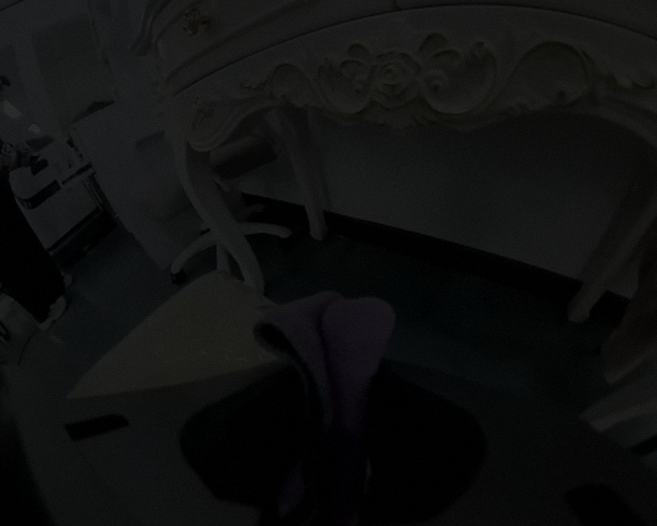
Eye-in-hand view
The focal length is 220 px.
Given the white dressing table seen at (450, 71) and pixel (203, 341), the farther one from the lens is pixel (203, 341).
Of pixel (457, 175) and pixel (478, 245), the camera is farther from pixel (478, 245).
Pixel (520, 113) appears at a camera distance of 9.1 centimeters.
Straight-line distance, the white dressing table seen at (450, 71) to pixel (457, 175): 48.5 centimeters.
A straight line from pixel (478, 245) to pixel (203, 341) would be 69.8 centimeters long.
